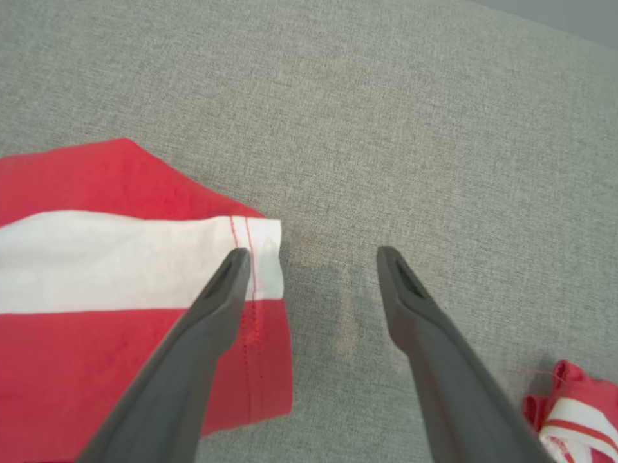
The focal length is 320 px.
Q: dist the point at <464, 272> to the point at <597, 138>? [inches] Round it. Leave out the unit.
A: 5
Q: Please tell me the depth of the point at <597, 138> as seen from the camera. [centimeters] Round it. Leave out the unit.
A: 20
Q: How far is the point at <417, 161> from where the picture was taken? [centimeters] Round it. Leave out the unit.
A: 18
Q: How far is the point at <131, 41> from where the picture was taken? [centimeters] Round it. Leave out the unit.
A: 18
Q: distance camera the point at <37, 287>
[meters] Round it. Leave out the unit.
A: 0.10
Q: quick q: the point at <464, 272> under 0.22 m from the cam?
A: Yes
